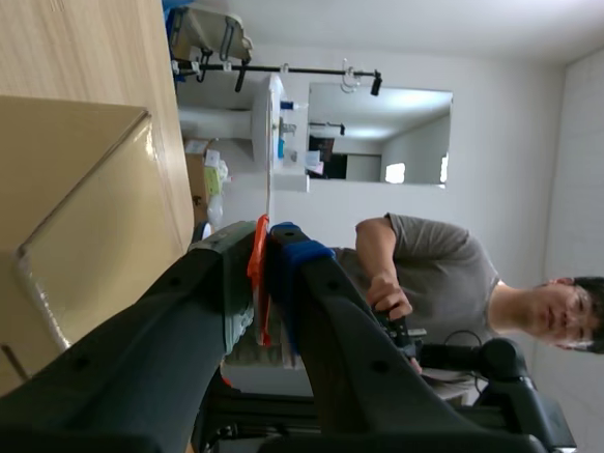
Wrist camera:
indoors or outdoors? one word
Indoors
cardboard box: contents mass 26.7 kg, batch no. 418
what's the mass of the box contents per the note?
The box contents have a mass of 26.7 kg.
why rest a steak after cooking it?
Resting lets the juices settle so less runs out when you cut it.
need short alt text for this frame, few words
Sideways gripper view of man in room
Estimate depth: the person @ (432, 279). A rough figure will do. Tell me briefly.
1.0m, roughly.
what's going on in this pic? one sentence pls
A sideways view past dark gripper jaws shows a man in a grey T-shirt in a white-walled room, with a cardboard box on a wood-look surface.
